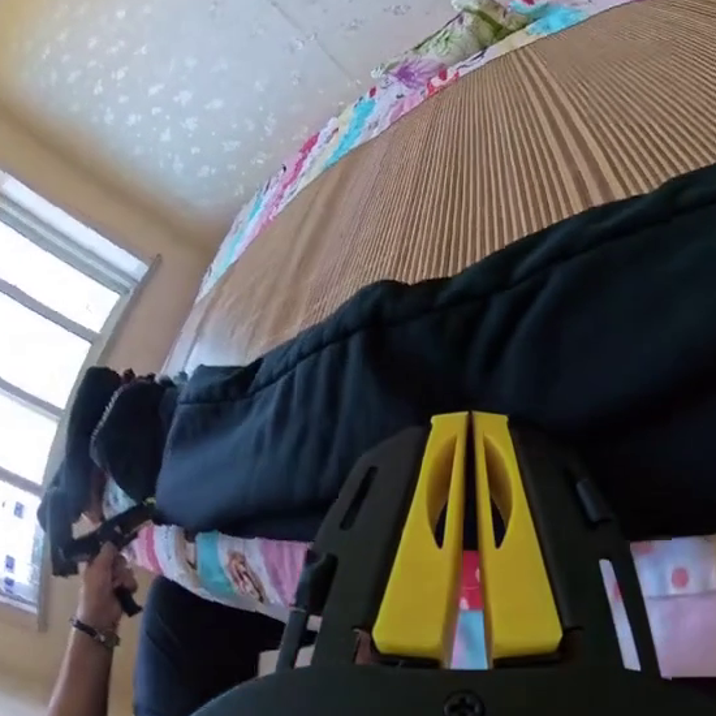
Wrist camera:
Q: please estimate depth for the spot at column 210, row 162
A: The distance between the camera and the spot at column 210, row 162 comes out to 154.4 centimeters.
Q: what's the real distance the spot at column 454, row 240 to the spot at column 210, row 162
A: distance from the spot at column 454, row 240 to the spot at column 210, row 162 is roughly 169.6 centimeters
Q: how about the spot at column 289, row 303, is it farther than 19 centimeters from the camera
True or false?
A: true
